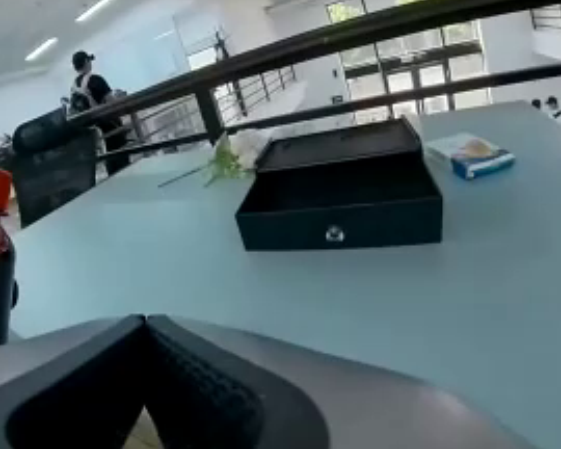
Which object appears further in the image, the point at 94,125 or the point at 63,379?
the point at 94,125

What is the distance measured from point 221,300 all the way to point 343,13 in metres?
5.79

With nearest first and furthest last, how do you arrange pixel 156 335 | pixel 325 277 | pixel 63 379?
pixel 63 379
pixel 156 335
pixel 325 277

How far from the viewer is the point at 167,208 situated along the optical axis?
0.62 meters

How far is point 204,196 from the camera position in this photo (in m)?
0.64

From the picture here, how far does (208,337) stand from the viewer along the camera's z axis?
95mm

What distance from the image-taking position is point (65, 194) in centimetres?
115.4

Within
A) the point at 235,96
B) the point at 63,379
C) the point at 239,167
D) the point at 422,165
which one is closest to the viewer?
the point at 63,379

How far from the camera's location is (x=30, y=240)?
61.7cm

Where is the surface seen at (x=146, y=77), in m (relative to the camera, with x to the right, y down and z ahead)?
(-1.843, -2.134, 3.944)

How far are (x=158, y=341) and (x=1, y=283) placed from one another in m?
0.08

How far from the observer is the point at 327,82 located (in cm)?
523.5

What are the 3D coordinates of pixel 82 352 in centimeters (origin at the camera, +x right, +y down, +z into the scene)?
(-5.0, 3.8, 7.3)

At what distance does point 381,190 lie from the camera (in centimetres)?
48.8

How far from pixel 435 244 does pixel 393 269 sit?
6.1cm

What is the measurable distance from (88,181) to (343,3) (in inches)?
210.55

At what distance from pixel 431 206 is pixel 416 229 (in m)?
0.03

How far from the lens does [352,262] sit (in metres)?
0.38

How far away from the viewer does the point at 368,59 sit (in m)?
4.92

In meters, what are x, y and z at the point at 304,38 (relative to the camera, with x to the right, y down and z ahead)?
(0.096, -0.496, 0.802)

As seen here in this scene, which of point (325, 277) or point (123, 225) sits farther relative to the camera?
point (123, 225)

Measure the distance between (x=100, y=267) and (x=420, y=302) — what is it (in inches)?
17.60

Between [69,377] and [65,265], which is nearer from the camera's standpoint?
[69,377]
